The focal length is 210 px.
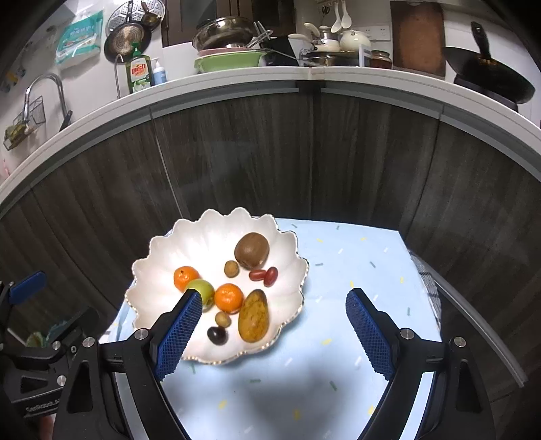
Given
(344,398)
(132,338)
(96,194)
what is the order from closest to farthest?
(132,338) < (344,398) < (96,194)

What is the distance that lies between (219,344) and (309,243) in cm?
25.0

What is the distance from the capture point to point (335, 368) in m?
0.227

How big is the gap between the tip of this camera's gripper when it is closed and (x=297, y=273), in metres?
0.172

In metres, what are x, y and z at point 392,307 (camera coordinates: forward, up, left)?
(0.283, -0.119, -0.192)

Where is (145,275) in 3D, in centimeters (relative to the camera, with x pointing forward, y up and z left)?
(30.3, -7.1, 21.8)

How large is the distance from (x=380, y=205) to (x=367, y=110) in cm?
23.4

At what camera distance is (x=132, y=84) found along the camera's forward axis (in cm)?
52.2

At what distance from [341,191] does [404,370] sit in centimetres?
58.3

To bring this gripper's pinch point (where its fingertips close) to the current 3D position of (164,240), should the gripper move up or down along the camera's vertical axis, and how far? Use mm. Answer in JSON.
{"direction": "up", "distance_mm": 24}

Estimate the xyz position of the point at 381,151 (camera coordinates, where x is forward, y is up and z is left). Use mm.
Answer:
(401, 185, -245)

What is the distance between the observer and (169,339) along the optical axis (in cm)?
7.0

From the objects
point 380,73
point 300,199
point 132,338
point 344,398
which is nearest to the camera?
point 132,338

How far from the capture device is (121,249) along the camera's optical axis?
0.487 m

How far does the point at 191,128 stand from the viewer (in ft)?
1.381

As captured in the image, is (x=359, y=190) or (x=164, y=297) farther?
(x=359, y=190)

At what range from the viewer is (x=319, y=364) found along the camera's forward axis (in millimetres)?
236

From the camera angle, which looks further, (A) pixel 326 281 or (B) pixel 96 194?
(B) pixel 96 194

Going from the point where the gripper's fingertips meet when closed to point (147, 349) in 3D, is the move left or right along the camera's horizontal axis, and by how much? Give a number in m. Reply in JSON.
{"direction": "left", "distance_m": 0.051}

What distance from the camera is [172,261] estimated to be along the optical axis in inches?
13.96

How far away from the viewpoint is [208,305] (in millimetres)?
294

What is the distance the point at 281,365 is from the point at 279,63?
1129 millimetres

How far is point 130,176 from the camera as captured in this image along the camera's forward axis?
0.404 meters

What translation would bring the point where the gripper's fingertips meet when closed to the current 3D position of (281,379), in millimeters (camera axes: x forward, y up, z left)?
(95, -154, -10)

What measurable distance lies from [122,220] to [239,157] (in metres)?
0.361

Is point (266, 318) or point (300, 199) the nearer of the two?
point (266, 318)

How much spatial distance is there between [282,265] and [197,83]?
1.378 feet
